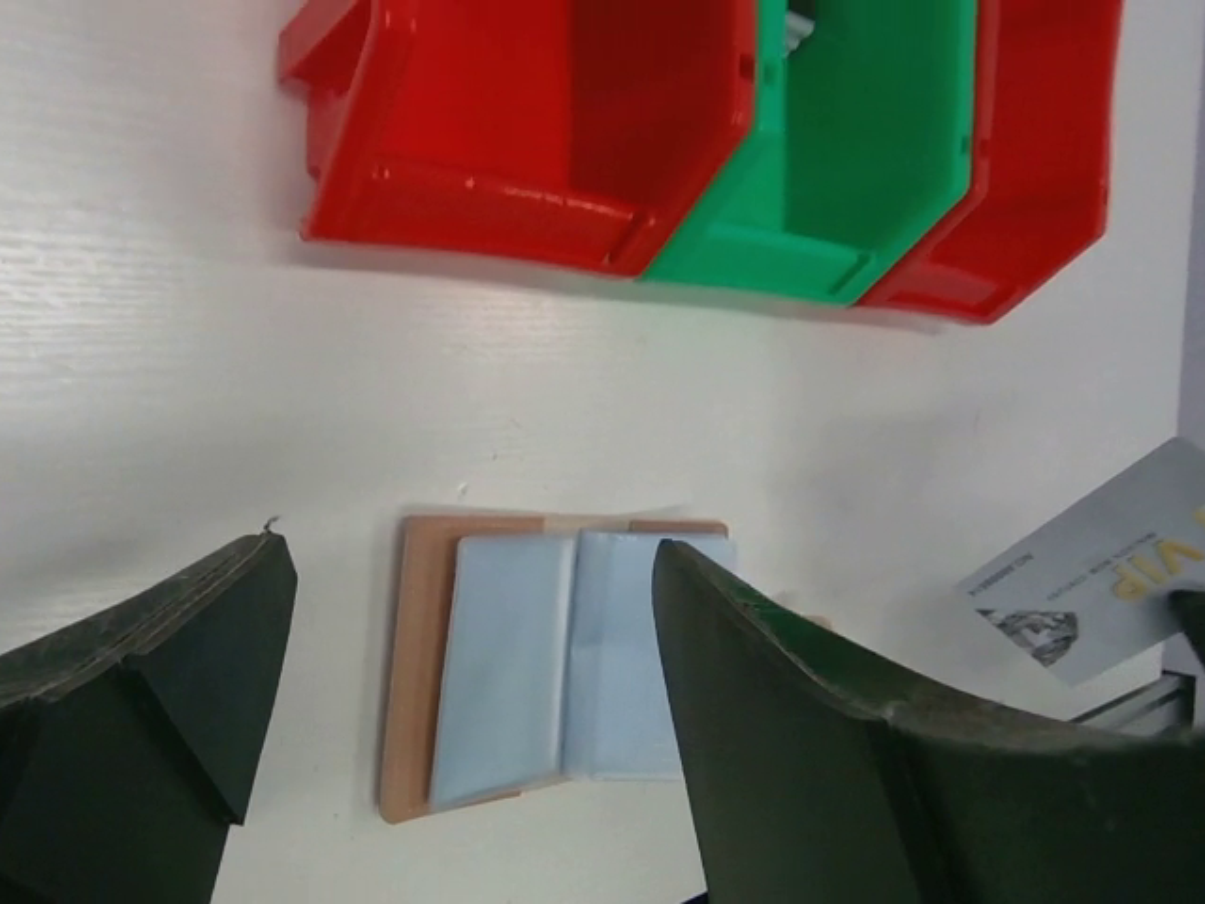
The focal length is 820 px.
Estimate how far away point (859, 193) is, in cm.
33.6
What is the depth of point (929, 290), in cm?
37.3
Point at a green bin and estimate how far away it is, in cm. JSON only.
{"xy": [846, 174], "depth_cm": 34.0}
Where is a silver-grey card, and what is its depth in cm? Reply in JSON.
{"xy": [1173, 528], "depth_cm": 25.5}
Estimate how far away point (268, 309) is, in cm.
24.5
